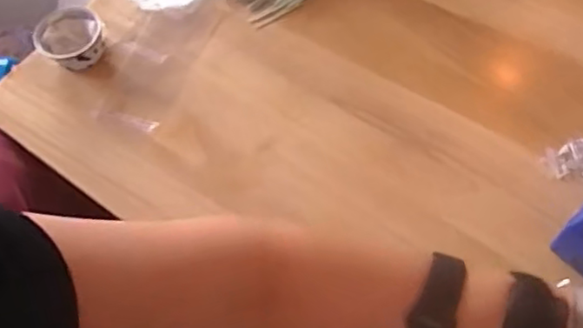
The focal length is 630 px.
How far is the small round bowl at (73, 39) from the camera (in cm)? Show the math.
Opposite edges: (33, 38), (105, 38)
Real size ≈ 9.4 cm
Size in the image = 105 − 33 = 72 px
Depth = focal length × real size ÷ size in the image = 630 × 9.4 ÷ 72 = 82.2 cm
